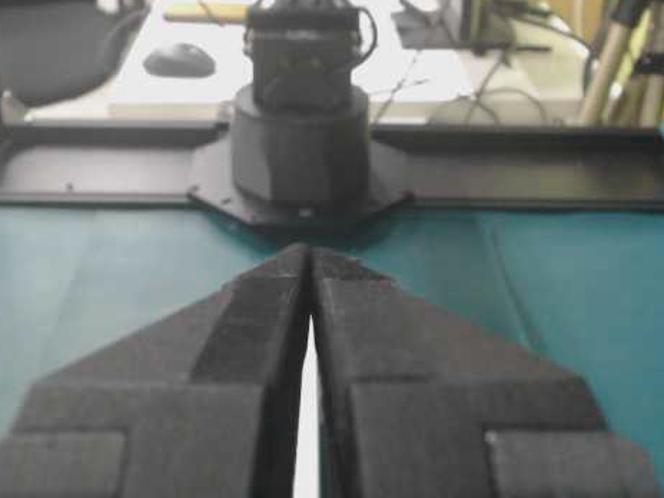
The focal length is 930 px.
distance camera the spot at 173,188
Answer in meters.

0.757 meters.

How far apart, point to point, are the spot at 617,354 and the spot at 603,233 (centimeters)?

15.2 centimeters.

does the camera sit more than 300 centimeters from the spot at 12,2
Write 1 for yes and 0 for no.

0

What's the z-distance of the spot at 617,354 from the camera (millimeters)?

571 millimeters.

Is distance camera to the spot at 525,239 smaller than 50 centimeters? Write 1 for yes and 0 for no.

0

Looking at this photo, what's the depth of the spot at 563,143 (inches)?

33.3 inches.

